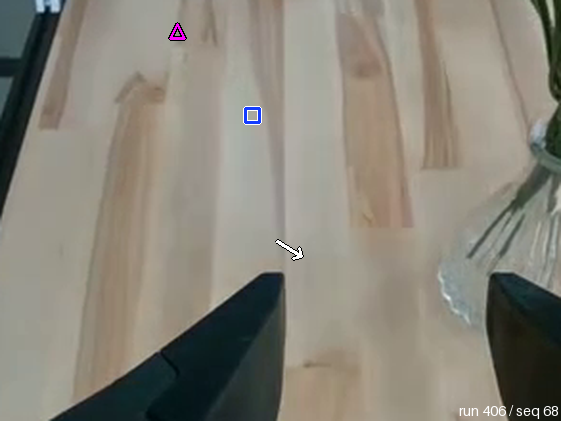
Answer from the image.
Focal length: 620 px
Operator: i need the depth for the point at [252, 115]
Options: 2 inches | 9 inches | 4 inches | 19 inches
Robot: 19 inches
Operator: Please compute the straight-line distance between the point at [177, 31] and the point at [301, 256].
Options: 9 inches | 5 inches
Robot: 9 inches
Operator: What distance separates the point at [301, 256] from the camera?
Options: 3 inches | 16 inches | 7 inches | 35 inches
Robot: 16 inches
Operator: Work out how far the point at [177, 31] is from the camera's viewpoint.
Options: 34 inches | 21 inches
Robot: 21 inches
